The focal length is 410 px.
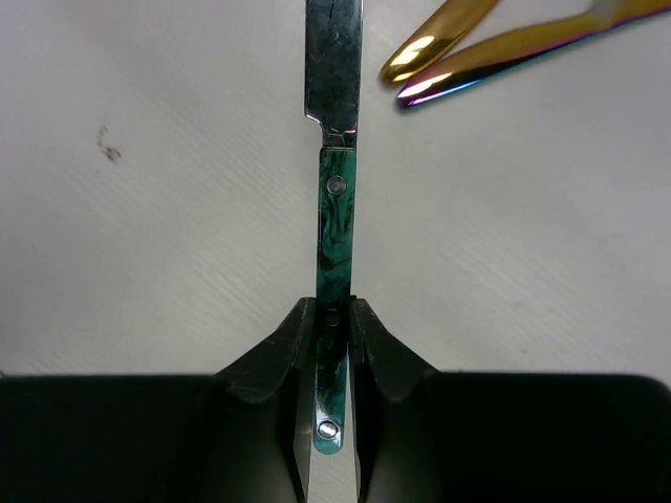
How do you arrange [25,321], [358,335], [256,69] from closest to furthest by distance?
[358,335] < [256,69] < [25,321]

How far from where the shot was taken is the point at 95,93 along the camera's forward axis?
0.202 meters

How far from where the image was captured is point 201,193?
8.18 inches

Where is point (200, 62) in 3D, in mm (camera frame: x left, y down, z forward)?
(63, -90, 198)

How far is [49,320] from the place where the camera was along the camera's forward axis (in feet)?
0.726

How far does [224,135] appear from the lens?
20.3 cm

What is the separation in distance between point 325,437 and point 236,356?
100 millimetres

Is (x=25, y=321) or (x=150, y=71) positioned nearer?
(x=150, y=71)

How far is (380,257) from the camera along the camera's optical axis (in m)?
0.210

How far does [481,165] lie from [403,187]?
0.040 meters

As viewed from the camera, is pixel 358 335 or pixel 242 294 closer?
pixel 358 335

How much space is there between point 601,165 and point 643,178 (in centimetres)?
2.2

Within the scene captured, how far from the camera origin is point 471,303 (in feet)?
0.697

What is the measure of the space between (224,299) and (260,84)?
0.109 metres

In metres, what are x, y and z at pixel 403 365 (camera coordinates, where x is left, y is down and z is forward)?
(-0.015, 0.024, 0.084)

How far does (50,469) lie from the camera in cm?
2.9

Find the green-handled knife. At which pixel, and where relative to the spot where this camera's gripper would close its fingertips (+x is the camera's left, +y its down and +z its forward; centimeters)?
[338,225], offset (-0.2, -2.8, -2.7)

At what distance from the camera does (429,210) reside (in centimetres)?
20.6
